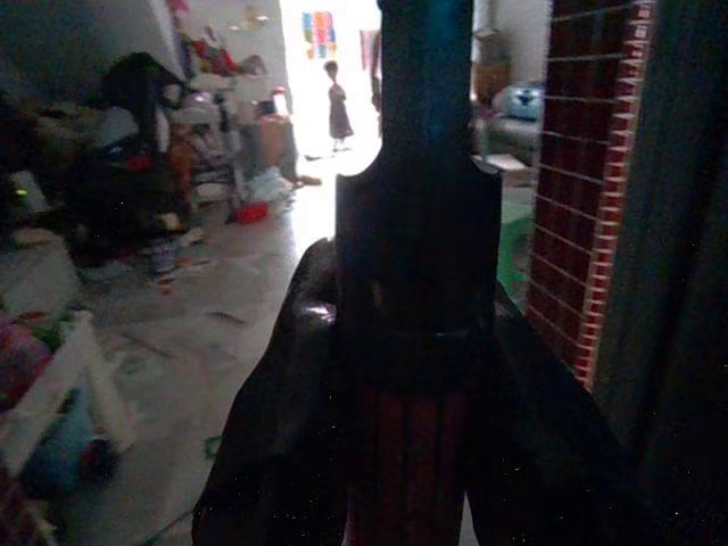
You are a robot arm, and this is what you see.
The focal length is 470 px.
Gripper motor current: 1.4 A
hey which is further back, the point at column 400, row 455 or point column 677, row 242
Answer:
Point column 677, row 242
the depth at point column 41, row 390, in inches?
Answer:
About 33.1 inches
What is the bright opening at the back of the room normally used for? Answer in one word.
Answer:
Entering
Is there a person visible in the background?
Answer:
Yes, near the bright opening.
i need the depth for point column 681, row 319
I need it in inches.
Answer:
About 23.9 inches
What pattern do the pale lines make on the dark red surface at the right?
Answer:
A grid of rectangular tiles
Not the pixel distance, the real one: how far is point column 681, row 319 from point column 41, row 390, in inches?
Answer:
About 41.5 inches
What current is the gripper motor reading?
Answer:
1.4 A
